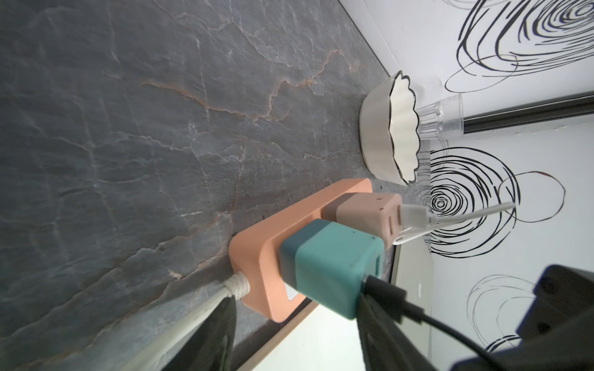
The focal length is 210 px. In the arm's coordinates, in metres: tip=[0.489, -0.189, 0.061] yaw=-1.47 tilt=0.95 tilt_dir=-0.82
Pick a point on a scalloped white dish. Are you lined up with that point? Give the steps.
Scalloped white dish: at (388, 119)
Spot straight below the gripper: (253, 286)
Offset right in the picture ≈ 0.168 m
Offset up in the picture ≈ 0.129 m
Picture right, in the arm's axes = (cos(yaw), sin(yaw)) = (cos(-1.47), sin(-1.47)) = (0.101, -0.995)
Picture up, in the arm's axes = (-sin(yaw), cos(yaw)) = (0.995, 0.101)
Move = offset right × picture right + offset up × picture up = 0.168 × (0.101, -0.995) + 0.129 × (0.995, 0.101) = (0.145, -0.154) m
Goal = tip + move = (0.489, -0.189) + (0.145, -0.154) = (0.634, -0.343) m
Distance to move = √(0.145² + (-0.154)²) = 0.212 m
Lined up (within 0.02 m)? 0.212 ≥ 0.02, so no
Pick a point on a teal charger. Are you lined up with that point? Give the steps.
Teal charger: at (331, 254)
Spot straight below the gripper: (253, 286)
Offset right in the picture ≈ 0.016 m
Offset up in the picture ≈ 0.019 m
Picture right, in the arm's axes = (cos(yaw), sin(yaw)) = (cos(-1.47), sin(-1.47)) = (0.101, -0.995)
Picture up, in the arm's axes = (-sin(yaw), cos(yaw)) = (0.995, 0.101)
Move = offset right × picture right + offset up × picture up = 0.016 × (0.101, -0.995) + 0.019 × (0.995, 0.101) = (0.021, -0.014) m
Goal = tip + move = (0.489, -0.189) + (0.021, -0.014) = (0.510, -0.203) m
Distance to move = √(0.021² + (-0.014)²) = 0.025 m
Lined up (within 0.02 m)? 0.025 ≥ 0.02, so no
